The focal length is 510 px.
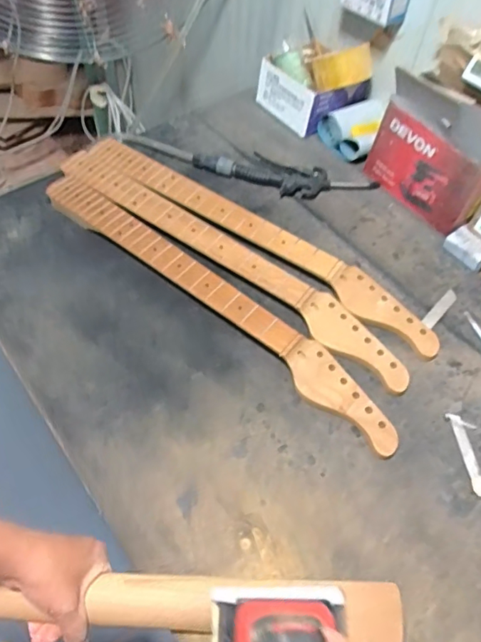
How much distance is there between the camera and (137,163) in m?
0.860

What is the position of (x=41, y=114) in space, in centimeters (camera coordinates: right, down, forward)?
(-70.6, -73.2, 177.9)

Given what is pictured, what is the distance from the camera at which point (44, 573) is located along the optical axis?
0.472 meters

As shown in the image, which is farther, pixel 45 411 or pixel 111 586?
pixel 45 411

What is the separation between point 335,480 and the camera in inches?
24.34

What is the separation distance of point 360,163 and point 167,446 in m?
0.612

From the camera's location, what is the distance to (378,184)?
0.897m

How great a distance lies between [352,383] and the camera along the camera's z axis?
2.202 ft

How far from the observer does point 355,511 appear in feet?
1.961

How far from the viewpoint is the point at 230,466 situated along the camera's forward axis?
619 mm

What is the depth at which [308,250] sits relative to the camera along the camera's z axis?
0.781 metres

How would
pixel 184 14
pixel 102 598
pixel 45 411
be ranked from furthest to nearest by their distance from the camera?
1. pixel 184 14
2. pixel 45 411
3. pixel 102 598

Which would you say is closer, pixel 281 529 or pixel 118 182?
pixel 281 529

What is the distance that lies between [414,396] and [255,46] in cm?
96.7

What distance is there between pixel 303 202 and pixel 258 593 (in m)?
0.600

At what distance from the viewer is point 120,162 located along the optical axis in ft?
2.821

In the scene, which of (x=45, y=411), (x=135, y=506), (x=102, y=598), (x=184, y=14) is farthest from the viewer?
(x=184, y=14)

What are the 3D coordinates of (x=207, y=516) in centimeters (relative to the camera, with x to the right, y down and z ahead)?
(-3.9, 22.4, 58.7)

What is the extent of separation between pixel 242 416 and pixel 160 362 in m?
0.134

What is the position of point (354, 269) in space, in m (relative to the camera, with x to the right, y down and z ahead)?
(0.172, -0.078, 0.773)

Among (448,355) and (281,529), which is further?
(448,355)

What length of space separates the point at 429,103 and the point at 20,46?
3.019 ft

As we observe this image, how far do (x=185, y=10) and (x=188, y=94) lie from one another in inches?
10.58
